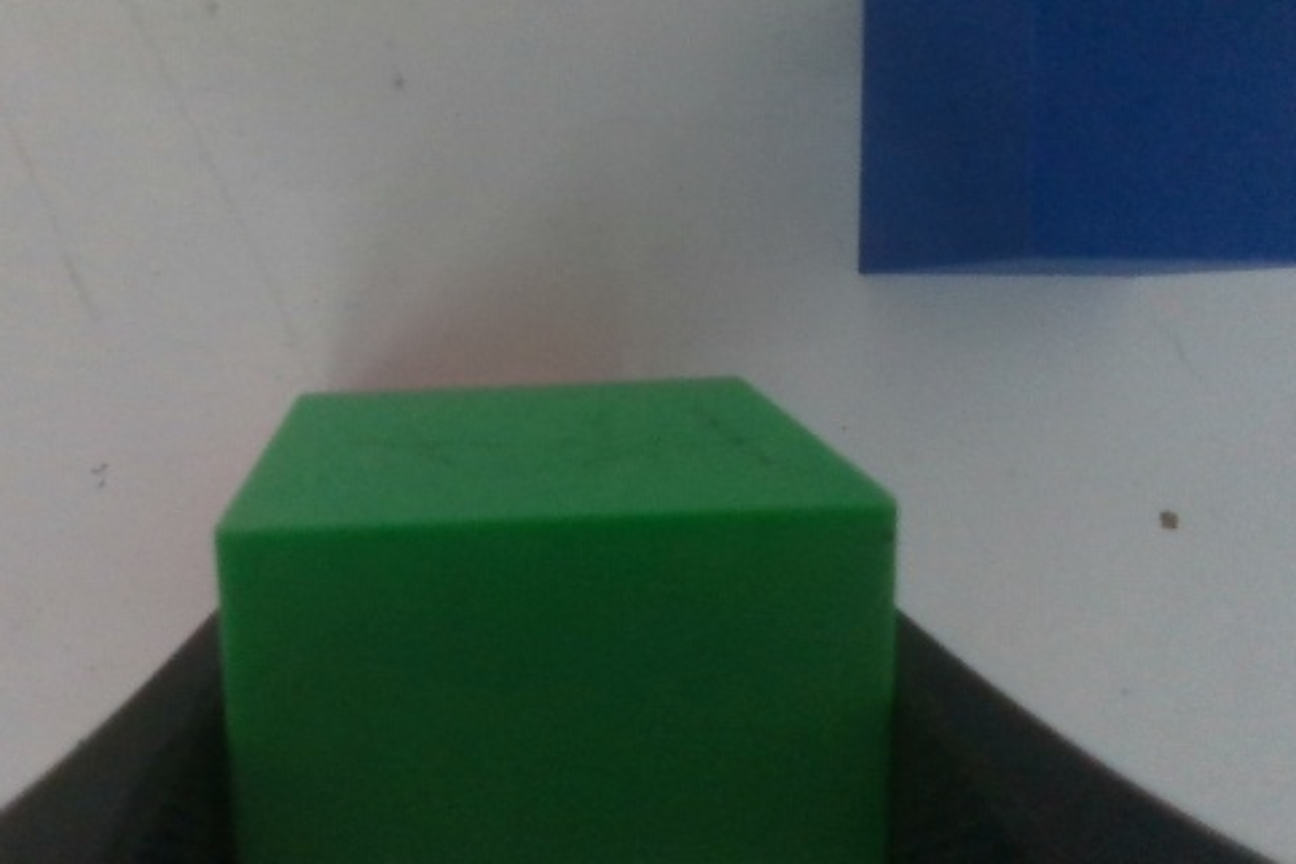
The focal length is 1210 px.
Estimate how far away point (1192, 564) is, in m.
0.206
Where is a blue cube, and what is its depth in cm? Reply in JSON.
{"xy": [1117, 36], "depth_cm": 15.2}
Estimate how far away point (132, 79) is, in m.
0.182
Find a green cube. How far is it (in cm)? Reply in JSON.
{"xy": [556, 578], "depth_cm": 9.6}
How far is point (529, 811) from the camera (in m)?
0.098
